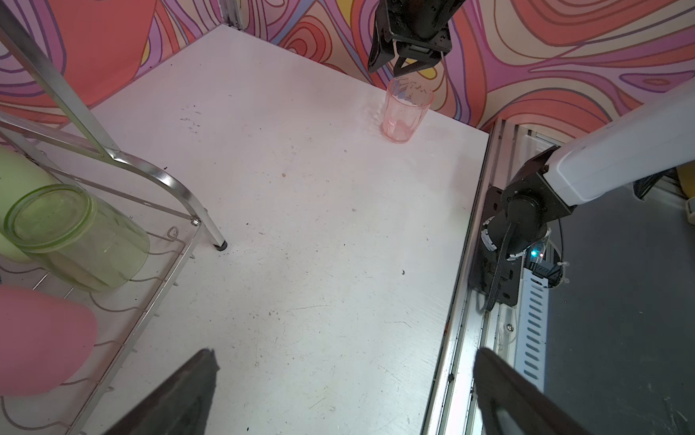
Question: Please report the distance between the lens and point (166, 403). In millimetres, please. Roughly is fine. Spell it out.
Answer: sixty-nine millimetres

Question: How far is point (267, 70) away from point (166, 403)? In millimetres, please. Roughly is fine. Spell it out.
Answer: six hundred fifty-three millimetres

Question: hey which is further back, point (334, 378) or point (520, 118)
Answer: point (520, 118)

Question: How far away does point (430, 253) sit from the point where this was shot? In millimetres, please. Roughly is fine. Spell it out.
Answer: four hundred twenty-two millimetres

Question: How far into the scene is point (358, 300), counting from the camera? In millimetres, please. Roughly is fine. Spell it out.
Answer: three hundred seventy-three millimetres

